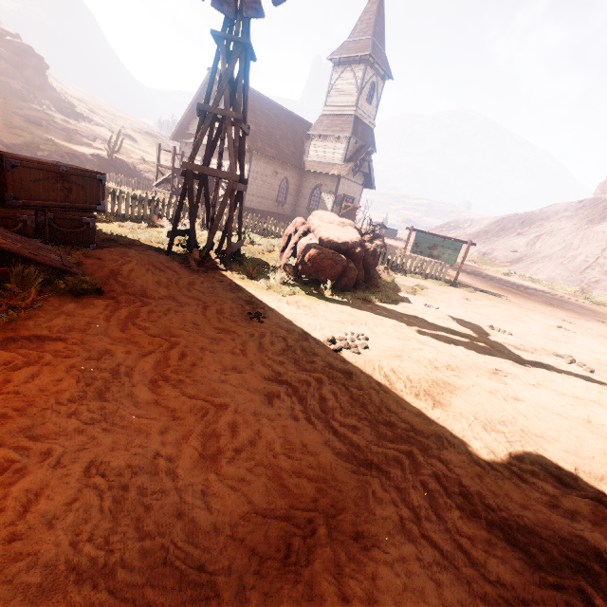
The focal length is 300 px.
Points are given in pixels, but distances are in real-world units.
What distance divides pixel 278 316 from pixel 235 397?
2728 millimetres

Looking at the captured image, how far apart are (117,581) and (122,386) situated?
1.77 metres

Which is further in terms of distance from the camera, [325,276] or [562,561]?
[325,276]

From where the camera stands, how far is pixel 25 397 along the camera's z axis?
264 centimetres

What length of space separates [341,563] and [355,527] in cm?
30

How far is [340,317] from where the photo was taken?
6703 mm

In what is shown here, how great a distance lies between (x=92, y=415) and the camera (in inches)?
102

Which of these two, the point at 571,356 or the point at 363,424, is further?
the point at 571,356

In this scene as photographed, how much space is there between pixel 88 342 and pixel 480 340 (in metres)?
7.92

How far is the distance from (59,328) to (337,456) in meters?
3.61

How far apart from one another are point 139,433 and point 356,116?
2723 centimetres

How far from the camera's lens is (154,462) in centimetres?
234

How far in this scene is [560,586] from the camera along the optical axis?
2.16m

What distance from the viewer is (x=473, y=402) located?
175 inches

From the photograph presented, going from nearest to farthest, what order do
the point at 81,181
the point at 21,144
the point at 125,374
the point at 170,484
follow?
the point at 170,484 → the point at 125,374 → the point at 81,181 → the point at 21,144

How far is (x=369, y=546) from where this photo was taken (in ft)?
6.89

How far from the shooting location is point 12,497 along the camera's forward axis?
6.14ft

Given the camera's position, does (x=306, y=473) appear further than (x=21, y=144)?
No

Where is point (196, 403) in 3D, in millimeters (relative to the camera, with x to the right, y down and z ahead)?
(-1065, 999, 3029)

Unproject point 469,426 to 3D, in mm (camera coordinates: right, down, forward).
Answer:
(2094, 1545, 3818)

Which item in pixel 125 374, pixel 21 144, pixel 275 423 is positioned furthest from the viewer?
pixel 21 144

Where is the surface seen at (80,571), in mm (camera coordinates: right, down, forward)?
(-1209, 1450, 1643)

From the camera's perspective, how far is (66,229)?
6.45 m
